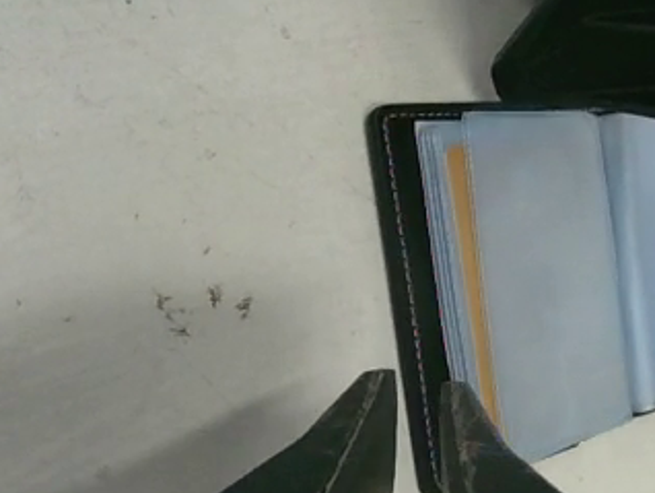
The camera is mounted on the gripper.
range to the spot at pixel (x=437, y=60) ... 223 mm.
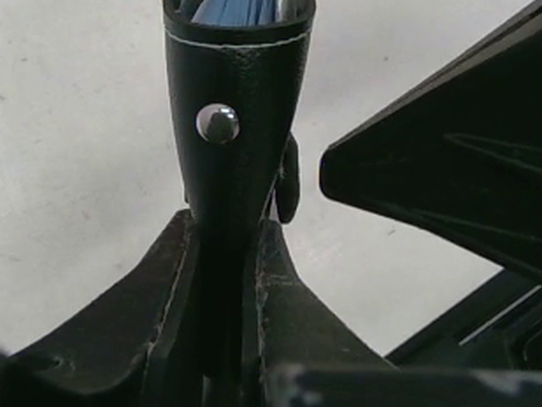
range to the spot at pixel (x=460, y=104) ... 141 mm.
